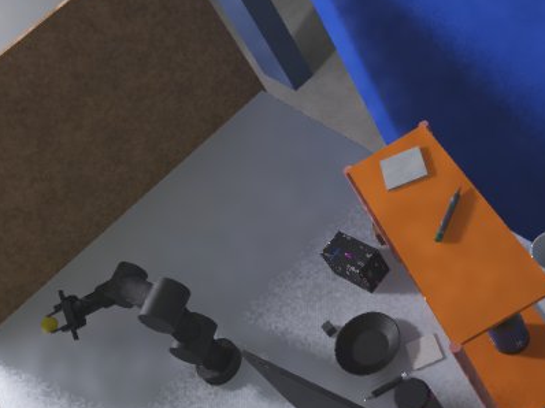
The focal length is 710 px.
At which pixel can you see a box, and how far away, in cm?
(355, 262), 150.2 cm

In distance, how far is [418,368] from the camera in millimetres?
1369

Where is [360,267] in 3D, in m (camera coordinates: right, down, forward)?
(0.186, 0.134, 1.486)

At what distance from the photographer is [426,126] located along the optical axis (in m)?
1.326

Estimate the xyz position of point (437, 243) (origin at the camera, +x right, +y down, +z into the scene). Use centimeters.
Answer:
(26.9, 6.4, 114.4)

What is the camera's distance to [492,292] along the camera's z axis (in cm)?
104.2

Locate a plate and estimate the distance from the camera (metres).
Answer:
[367, 344], 1.454 metres

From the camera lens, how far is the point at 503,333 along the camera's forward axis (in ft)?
4.055

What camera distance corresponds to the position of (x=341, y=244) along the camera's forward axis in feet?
5.090

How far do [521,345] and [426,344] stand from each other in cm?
18.9

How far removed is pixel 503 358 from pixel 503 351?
0.048ft

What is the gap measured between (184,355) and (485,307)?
2.298ft

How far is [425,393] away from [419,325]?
24.5 centimetres

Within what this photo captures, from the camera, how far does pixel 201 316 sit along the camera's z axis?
4.940ft

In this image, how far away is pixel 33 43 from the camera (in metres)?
1.788

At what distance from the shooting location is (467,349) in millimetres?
1339
